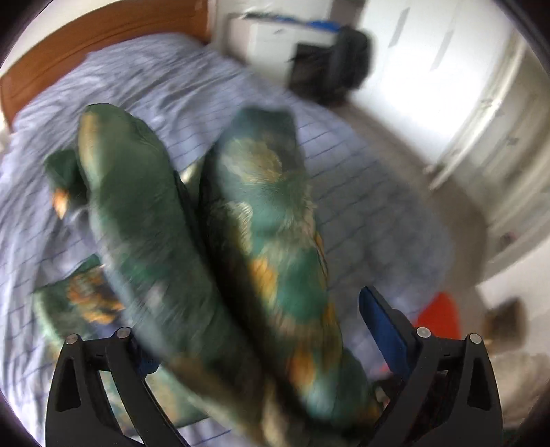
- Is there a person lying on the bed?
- No, nobody is.
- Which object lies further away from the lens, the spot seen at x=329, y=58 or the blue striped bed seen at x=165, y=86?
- The spot seen at x=329, y=58
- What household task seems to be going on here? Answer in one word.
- Laundry
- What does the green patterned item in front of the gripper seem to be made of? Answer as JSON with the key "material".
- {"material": "fabric"}
